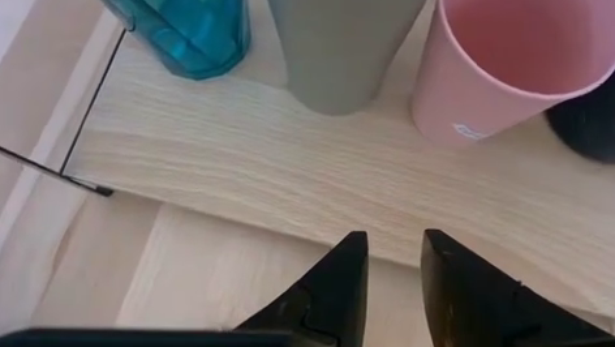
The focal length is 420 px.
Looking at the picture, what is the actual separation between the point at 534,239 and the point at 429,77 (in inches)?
4.94

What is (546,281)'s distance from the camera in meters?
0.237

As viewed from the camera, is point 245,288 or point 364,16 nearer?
point 364,16

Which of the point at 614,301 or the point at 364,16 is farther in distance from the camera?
the point at 614,301

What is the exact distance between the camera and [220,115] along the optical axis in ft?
0.863

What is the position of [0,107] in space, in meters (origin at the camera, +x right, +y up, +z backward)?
(-0.205, 0.044, -0.307)

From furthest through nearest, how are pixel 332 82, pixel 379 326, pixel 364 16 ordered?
pixel 379 326, pixel 332 82, pixel 364 16

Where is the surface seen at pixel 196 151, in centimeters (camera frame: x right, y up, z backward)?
(-6.5, 1.3, -25.7)

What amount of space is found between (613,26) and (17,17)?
374 millimetres

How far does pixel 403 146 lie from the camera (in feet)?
0.848

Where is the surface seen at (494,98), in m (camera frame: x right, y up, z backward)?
(0.077, 0.031, -0.166)

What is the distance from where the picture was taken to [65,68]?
1.031ft

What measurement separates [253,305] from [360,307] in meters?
0.201

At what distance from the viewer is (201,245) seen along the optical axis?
28.2 cm

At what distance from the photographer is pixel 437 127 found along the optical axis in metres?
0.234

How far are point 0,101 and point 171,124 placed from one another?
0.444ft

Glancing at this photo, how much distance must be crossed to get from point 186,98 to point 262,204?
8.0 cm

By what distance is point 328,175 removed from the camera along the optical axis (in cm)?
25.4

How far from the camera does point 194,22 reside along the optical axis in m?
0.206

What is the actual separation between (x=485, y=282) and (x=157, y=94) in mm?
239

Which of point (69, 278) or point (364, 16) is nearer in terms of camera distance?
point (364, 16)

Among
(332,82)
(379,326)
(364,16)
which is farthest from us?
(379,326)

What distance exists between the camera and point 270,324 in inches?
2.44
